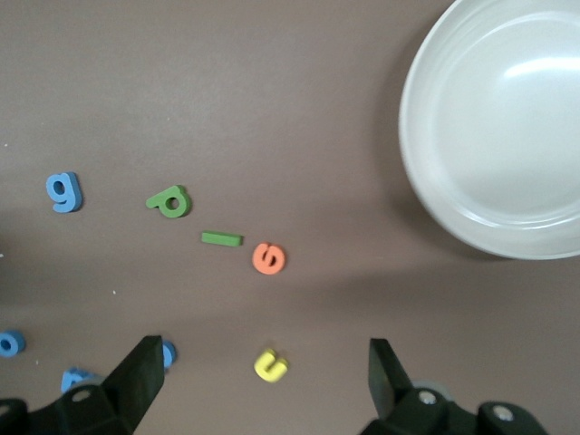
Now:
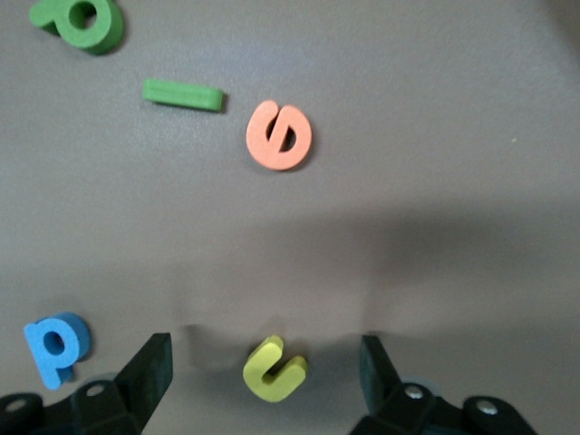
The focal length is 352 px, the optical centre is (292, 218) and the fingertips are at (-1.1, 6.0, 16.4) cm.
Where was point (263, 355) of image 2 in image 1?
[264, 358]
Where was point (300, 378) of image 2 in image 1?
[284, 370]
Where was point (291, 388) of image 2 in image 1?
[280, 375]
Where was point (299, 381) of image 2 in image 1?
[284, 371]
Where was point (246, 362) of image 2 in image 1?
[255, 361]
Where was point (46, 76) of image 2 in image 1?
[153, 230]
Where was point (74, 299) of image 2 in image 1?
[168, 334]
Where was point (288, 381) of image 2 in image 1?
[278, 371]
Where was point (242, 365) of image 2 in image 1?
[253, 363]
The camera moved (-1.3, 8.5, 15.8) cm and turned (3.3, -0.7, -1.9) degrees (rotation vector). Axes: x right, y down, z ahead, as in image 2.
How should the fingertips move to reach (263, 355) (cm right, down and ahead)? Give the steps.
Match in image 1: (264, 358)
Lens distortion: small
Without the rotation = (264, 358) rotated by (-3.3, 0.7, 1.9) degrees = (263, 381)
Disparity in y = 381 − 355 = 26 px
Pixels from centre = 381 − 218 = 163 px
Depth = (focal length × move down − pixels from centre × move ahead) ÷ disparity = (352 × 8.5 − 163 × 15.8) ÷ 26 = (2992 − 2575.4) ÷ 26 = 416.6 ÷ 26 = 16.0 cm
Right of the camera = (x − centre x) × depth ÷ focal length = (263 − 292) × 16.0 ÷ 352 = -1.3 cm
Down from the camera = (y − centre y) × depth ÷ focal length = (355 − 218) × 16.0 ÷ 352 = 6.2 cm
Offset = (right, down, depth) − fingertips = (-1.3, 6.2, 16.0) − (-1.1, 6.0, 16.4) = (-0.2, 0.2, -0.4) cm
Would closing now pinch that exact spot? yes
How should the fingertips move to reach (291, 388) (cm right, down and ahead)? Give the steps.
Match in image 1: (280, 375)
Lens distortion: small, but there's too little parallax to triangulate reliably
Depth ≈ 15.0 cm
Right of the camera = (x − centre x) × depth ÷ focal length = (291 − 292) × 15.0 ÷ 352 = 0.0 cm
Down from the camera = (y − centre y) × depth ÷ focal length = (388 − 218) × 15.0 ÷ 352 = 7.2 cm
Offset = (right, down, depth) − fingertips = (0.0, 7.2, 15.0) − (-1.1, 6.0, 16.4) = (1.1, 1.2, -1.4) cm
Would closing now pinch that exact spot? maybe
